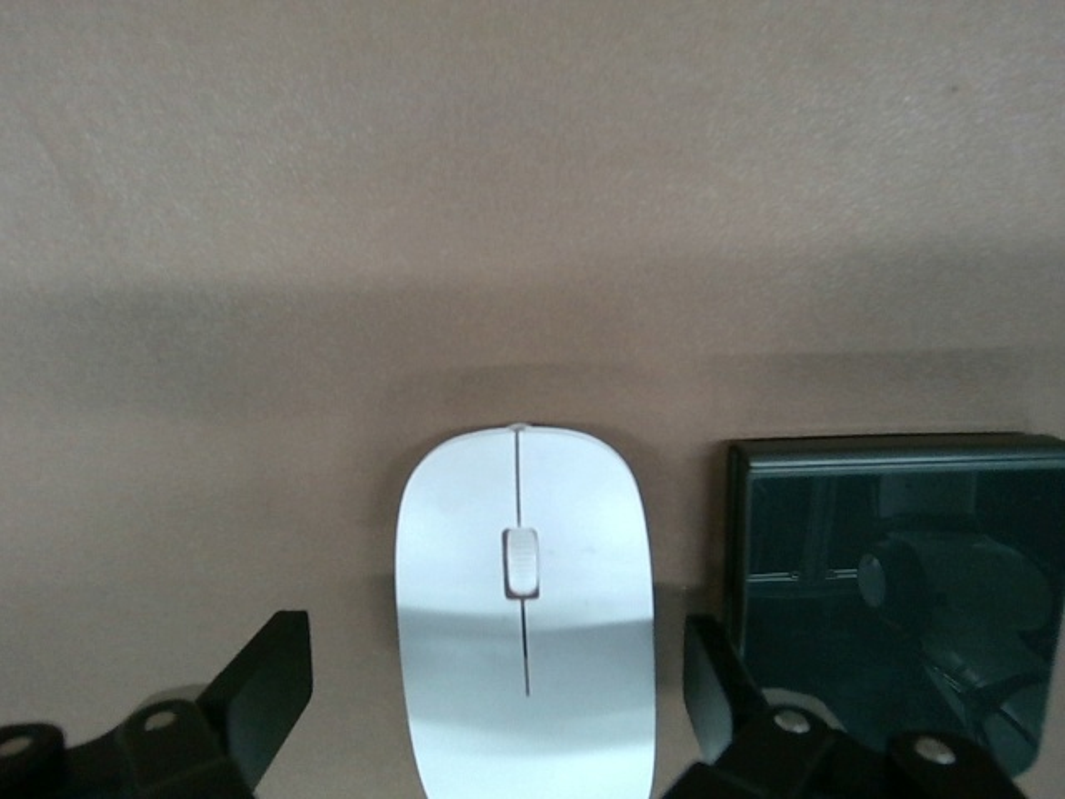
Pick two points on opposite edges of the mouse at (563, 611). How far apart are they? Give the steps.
Actual span ~ 5.4 cm
Endpoints: (398, 611), (653, 611)
Apparent span = 653 - 398 = 255 px
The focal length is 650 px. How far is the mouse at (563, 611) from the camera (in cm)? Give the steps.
Depth = focal length * actual span / apparent span = 650 * 5.4 / 255 = 13.8 cm
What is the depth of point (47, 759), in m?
0.096
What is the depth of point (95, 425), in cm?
15.4
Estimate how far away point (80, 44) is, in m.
0.134
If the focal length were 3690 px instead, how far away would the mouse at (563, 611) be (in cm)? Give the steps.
Depth = focal length * actual span / apparent span = 3690 * 5.4 / 255 = 78.1 cm
